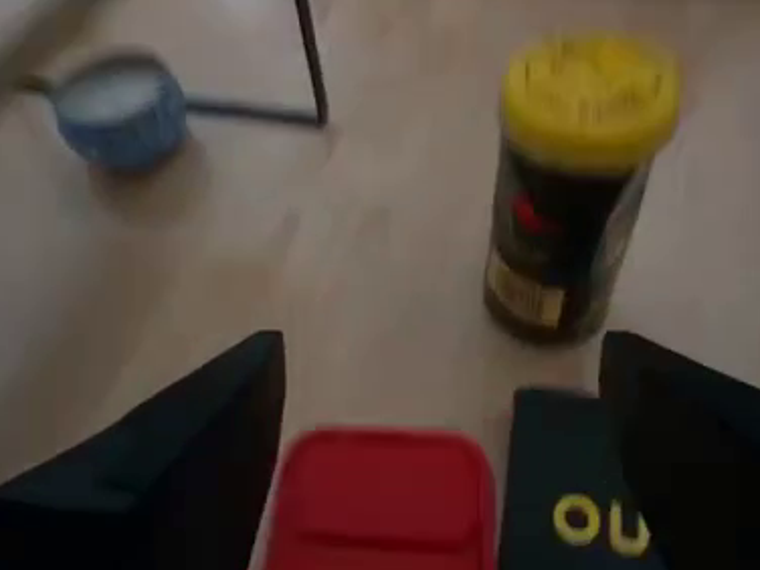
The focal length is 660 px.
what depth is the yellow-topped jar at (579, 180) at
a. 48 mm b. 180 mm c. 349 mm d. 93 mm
b
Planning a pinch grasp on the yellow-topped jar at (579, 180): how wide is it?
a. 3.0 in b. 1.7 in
b
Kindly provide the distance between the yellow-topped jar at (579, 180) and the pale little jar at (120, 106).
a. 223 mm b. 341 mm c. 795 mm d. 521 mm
a
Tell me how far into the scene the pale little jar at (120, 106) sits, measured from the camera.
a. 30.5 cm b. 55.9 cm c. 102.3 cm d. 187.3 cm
a
